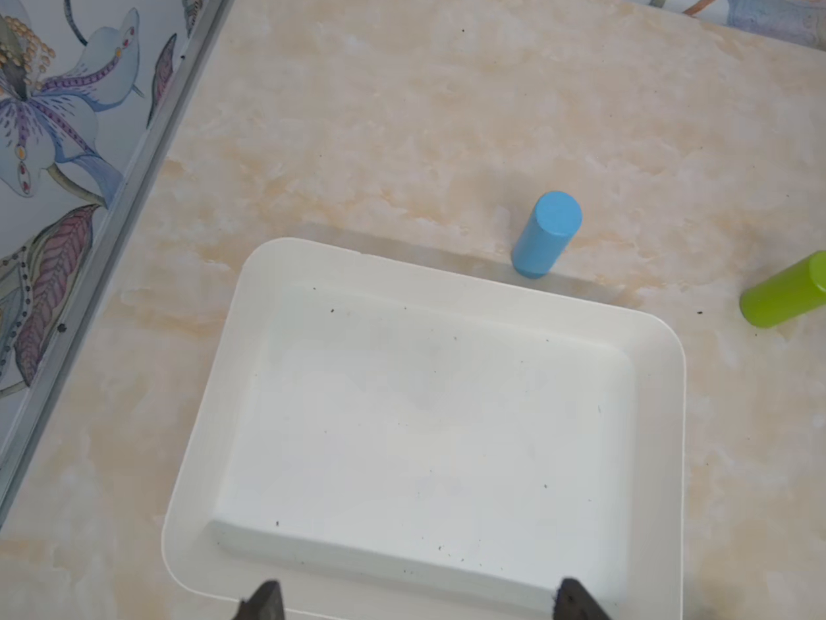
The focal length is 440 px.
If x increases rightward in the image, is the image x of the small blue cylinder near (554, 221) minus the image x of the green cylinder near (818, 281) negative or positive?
Negative.
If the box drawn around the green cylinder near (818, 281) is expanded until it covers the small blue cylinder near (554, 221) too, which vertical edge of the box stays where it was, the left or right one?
Right.
